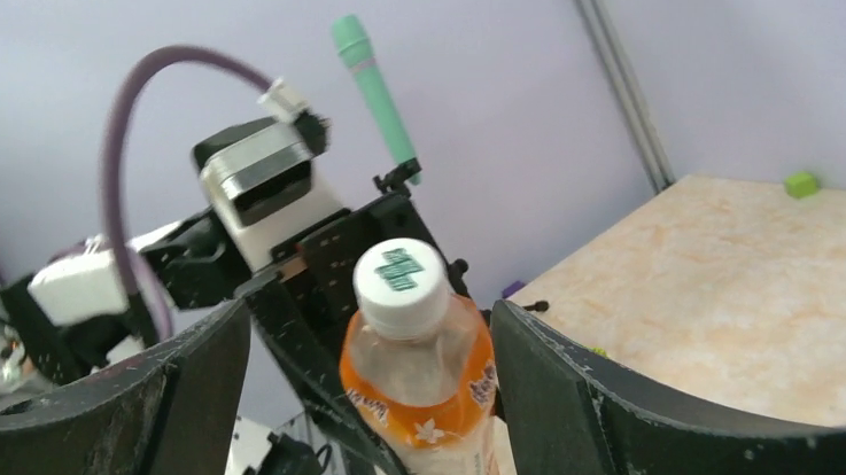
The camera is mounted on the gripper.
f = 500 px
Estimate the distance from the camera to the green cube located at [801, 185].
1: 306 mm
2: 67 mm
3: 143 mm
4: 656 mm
4: 656 mm
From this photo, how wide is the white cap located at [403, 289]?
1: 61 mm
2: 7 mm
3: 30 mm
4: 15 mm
3: 30 mm
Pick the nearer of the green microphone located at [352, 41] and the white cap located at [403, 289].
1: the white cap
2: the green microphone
1: the white cap
